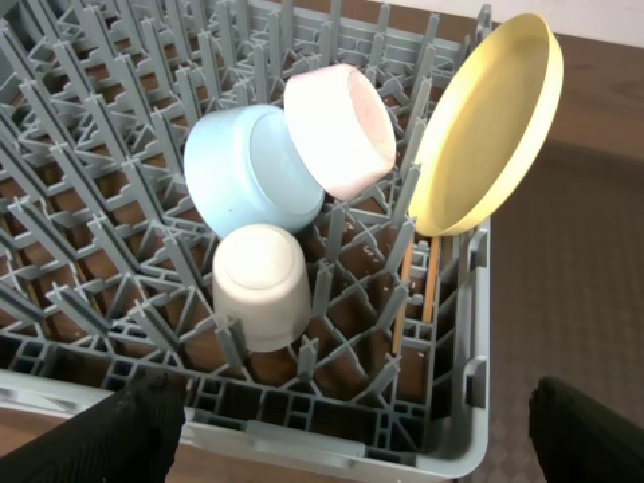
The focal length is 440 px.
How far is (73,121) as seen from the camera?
45.5cm

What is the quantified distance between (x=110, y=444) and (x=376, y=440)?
277 millimetres

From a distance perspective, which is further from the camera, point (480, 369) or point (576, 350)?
point (576, 350)

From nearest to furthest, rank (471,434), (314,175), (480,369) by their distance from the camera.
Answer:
(471,434)
(480,369)
(314,175)

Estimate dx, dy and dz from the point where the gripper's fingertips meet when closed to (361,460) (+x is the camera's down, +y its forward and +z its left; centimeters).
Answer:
(9.3, 15.6, -1.7)

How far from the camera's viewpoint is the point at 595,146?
50.0 centimetres

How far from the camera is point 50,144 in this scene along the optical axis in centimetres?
43.8

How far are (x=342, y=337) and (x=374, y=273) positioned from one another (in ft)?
0.25

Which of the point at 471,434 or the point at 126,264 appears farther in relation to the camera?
the point at 126,264

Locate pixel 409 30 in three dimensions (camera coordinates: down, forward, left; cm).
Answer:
(-29.0, 58.8, -12.1)

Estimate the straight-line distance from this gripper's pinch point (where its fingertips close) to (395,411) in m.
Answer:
0.26

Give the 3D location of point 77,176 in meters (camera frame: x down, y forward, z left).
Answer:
(-0.052, 0.360, 0.194)

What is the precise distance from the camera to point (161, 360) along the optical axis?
346 millimetres

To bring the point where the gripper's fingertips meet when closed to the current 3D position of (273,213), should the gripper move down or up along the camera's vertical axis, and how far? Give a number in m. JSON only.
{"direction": "up", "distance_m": 0.054}

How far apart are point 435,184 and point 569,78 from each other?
32.1 cm

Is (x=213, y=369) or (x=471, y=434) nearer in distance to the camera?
(x=471, y=434)

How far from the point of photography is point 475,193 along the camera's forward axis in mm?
339

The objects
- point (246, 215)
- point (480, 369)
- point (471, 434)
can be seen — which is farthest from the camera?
point (246, 215)

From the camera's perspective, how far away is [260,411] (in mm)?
327

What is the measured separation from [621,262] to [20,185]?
0.57m

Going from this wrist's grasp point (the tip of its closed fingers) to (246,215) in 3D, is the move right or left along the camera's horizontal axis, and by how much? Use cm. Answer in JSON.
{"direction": "left", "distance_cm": 5.9}

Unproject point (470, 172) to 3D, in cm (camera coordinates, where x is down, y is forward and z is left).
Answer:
(-6.0, 36.7, -12.8)

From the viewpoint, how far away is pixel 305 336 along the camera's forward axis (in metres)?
0.35

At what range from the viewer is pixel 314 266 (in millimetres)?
385

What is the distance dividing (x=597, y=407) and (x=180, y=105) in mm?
467

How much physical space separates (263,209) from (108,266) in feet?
0.55

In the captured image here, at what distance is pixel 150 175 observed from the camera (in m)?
0.43
